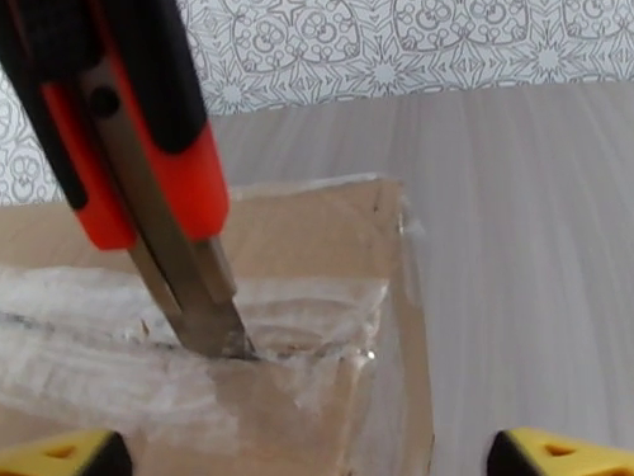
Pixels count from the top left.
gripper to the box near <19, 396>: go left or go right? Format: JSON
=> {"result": "left"}
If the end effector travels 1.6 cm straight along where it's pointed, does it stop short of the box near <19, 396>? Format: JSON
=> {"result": true}
